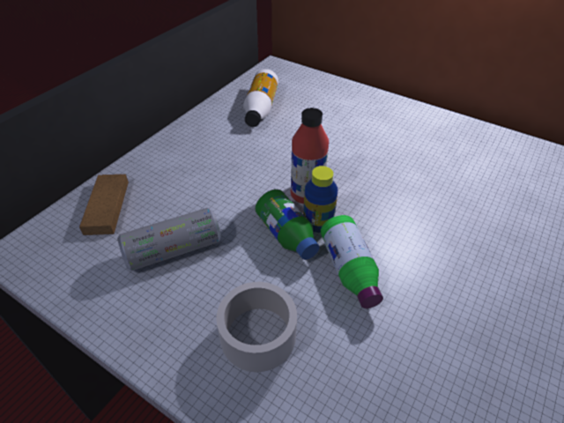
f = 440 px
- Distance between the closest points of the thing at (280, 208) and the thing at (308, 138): 2.6 centimeters
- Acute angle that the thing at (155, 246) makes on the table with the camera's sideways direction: 25 deg
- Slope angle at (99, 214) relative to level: 0 deg
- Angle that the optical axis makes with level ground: 45 deg
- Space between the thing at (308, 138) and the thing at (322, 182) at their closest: 1.4 centimeters
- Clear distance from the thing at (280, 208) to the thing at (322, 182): 0.7 centimeters
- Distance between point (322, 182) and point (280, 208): 7.1 centimeters
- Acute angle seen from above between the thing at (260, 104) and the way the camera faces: 8 deg
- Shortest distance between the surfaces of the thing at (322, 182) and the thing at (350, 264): 1.9 centimeters
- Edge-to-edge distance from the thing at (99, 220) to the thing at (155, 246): 4.2 centimeters
